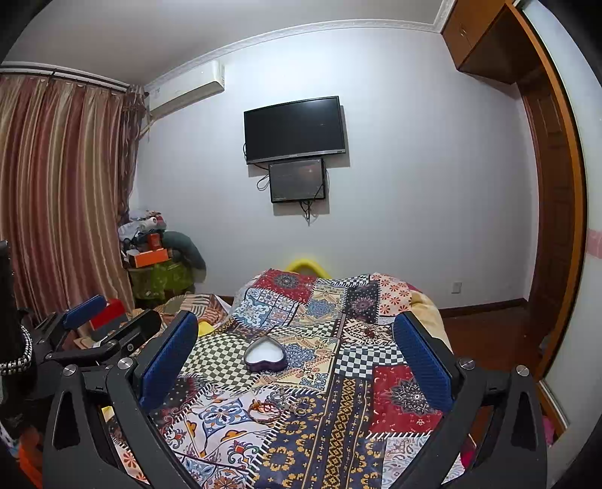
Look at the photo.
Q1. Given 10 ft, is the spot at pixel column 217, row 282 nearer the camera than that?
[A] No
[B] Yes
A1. [B]

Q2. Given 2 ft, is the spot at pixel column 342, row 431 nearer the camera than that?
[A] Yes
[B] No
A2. [A]

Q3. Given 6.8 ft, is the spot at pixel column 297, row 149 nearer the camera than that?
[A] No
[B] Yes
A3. [B]

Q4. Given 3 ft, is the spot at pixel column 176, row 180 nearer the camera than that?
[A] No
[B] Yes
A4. [A]

